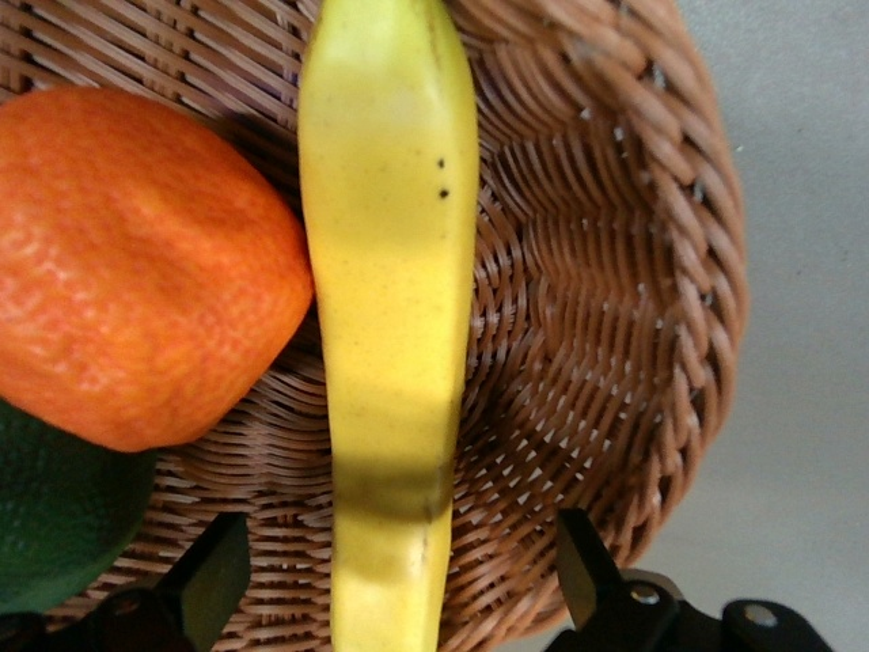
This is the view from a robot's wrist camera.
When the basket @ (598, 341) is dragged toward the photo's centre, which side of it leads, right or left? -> left
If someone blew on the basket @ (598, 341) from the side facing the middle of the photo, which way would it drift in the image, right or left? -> right
